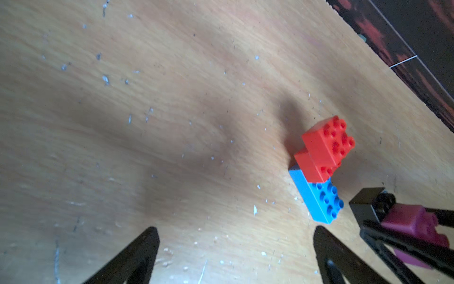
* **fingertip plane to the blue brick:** 7 cm.
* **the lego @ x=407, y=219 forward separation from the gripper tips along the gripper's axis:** 3 cm.
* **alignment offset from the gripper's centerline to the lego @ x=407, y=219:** Right 14 cm; down 2 cm.
